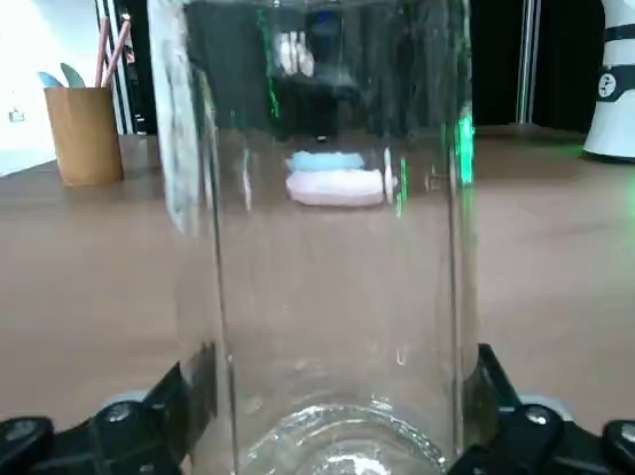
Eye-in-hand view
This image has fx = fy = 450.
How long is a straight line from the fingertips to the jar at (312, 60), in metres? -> From the fingertips, the distance to the jar at (312, 60) comes to 0.101 metres.
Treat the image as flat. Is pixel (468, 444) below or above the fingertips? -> In the image, pixel (468, 444) is below the fingertips.
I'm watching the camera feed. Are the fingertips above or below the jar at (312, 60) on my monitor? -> In the photo, the fingertips are below the jar at (312, 60).
